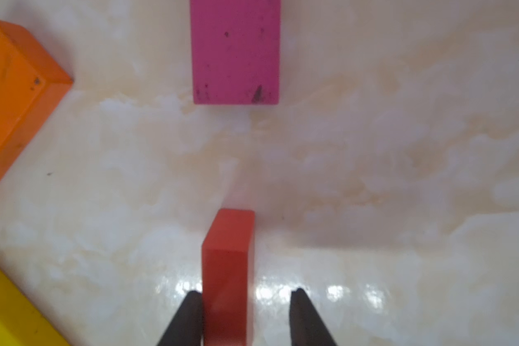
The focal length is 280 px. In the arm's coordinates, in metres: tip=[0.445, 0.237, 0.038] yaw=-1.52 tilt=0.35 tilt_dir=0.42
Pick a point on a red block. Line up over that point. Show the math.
Red block: at (228, 264)
Going straight down, the gripper lands at: (242, 306)
Offset right in the image ≈ -0.003 m
Offset up in the image ≈ 0.018 m
Image right, in the arm's axes = (cos(yaw), sin(yaw)) = (cos(-1.52), sin(-1.52)) = (0.051, -0.999)
Image up, in the arm's axes = (-sin(yaw), cos(yaw)) = (0.999, 0.051)
Move = offset right × image right + offset up × image up = -0.003 × (0.051, -0.999) + 0.018 × (0.999, 0.051) = (0.018, 0.004) m
New position = tip + move = (0.445, 0.237) + (0.018, 0.004) = (0.463, 0.241) m
Length of the move = √(0.018² + 0.004²) = 0.018 m
Lined up to begin with (within 0.02 m)? 0.018 < 0.02, so yes
